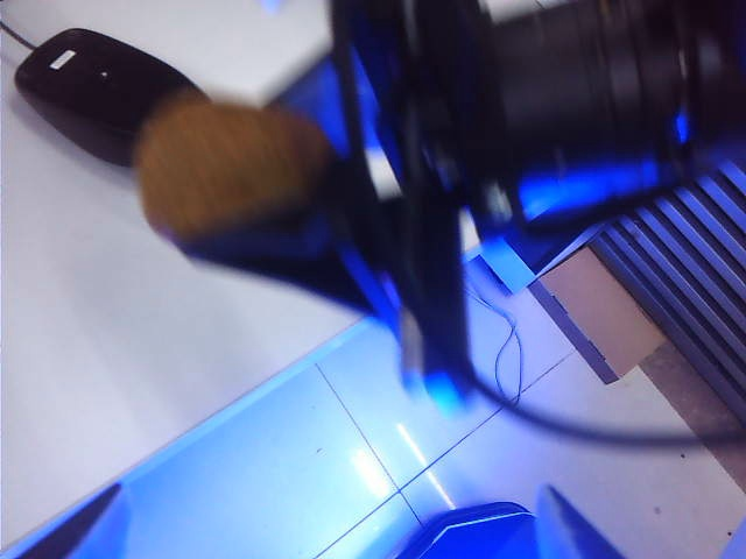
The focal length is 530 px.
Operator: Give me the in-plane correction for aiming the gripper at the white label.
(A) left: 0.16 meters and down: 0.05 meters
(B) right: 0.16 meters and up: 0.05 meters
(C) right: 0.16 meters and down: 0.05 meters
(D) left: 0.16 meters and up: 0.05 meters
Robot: D
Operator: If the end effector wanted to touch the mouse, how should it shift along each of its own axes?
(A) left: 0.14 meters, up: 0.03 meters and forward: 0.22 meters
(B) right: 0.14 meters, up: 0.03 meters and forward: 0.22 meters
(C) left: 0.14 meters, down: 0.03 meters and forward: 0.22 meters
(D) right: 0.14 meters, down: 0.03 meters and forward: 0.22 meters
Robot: A
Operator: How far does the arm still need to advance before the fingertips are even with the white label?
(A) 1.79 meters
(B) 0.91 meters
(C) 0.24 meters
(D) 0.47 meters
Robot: C
